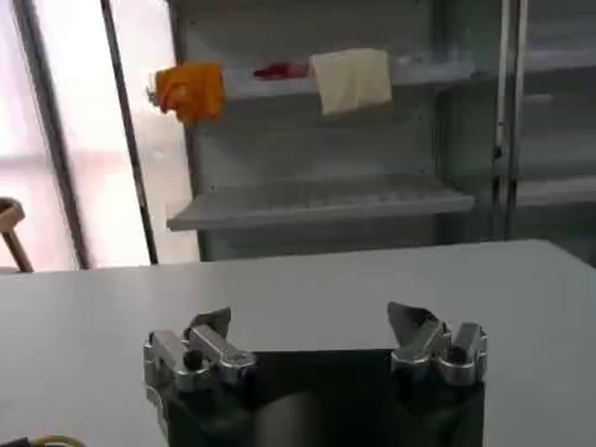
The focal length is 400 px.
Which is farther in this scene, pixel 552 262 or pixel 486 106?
pixel 486 106

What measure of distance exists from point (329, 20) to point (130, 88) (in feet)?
2.87

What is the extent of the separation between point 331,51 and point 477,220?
77.3cm

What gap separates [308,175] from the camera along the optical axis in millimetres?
1534

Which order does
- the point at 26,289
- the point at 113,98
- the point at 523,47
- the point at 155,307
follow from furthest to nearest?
1. the point at 113,98
2. the point at 523,47
3. the point at 26,289
4. the point at 155,307

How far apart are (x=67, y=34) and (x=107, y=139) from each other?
44.3cm

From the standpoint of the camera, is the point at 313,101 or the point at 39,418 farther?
the point at 313,101

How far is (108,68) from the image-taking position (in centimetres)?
170.8

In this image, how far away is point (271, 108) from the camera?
147.0cm

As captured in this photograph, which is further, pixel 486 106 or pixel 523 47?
pixel 486 106

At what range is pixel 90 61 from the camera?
1.71m

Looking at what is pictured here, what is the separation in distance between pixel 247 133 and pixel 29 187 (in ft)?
3.80

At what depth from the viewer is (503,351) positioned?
0.36 metres

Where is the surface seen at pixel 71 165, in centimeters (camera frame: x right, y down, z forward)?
(-103.6, -26.2, 183.9)

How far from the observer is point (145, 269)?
0.66 meters

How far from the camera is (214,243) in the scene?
159.9cm

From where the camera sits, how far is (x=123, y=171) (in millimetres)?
1820

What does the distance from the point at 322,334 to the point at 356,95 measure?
0.83 meters

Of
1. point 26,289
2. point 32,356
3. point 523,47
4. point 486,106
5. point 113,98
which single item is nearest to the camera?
point 32,356

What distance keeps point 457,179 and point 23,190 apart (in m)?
1.92

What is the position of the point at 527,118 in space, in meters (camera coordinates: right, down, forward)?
(0.808, -0.369, 1.404)

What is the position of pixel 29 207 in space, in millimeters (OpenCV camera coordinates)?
(-1283, -78, 1921)

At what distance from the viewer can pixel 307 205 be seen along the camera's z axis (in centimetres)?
121.5
